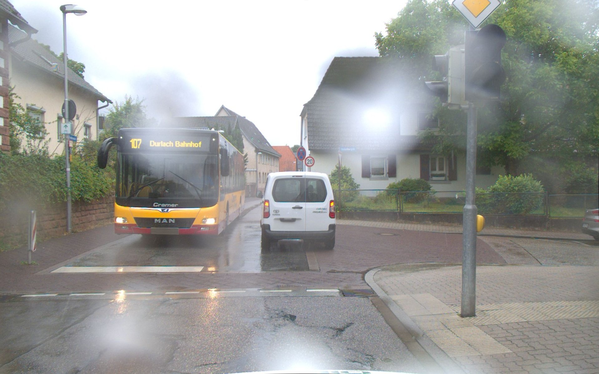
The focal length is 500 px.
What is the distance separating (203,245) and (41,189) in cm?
455

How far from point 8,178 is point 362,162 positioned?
68.8 ft

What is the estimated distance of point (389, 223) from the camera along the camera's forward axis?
62.1 feet

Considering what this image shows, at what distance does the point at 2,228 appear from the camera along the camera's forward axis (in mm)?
11405

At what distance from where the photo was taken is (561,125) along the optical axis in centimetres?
2400

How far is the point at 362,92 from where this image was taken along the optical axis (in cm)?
3258

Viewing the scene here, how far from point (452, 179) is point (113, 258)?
76.9 ft

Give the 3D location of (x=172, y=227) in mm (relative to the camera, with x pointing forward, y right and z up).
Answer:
(12240, -3201, -1010)

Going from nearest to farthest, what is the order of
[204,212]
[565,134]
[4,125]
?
[204,212]
[4,125]
[565,134]

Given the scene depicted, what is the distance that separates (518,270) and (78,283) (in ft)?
25.9

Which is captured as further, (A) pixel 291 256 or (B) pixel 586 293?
(A) pixel 291 256

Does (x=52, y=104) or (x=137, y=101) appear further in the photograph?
(x=137, y=101)

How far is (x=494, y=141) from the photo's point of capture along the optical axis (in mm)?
24178

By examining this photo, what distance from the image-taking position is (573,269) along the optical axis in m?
10.2

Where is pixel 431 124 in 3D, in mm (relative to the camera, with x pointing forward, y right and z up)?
(30825, 7780, 3456)

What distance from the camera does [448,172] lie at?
98.7ft

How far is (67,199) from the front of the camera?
14431 mm

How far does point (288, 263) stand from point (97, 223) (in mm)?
8813

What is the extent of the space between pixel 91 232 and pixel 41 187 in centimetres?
268

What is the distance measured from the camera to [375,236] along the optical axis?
1521 centimetres

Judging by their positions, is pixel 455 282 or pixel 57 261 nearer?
pixel 455 282

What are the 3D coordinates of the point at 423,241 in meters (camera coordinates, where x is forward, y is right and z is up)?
(14.12, 3.34, -1.54)

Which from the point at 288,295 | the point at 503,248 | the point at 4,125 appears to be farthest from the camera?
the point at 4,125
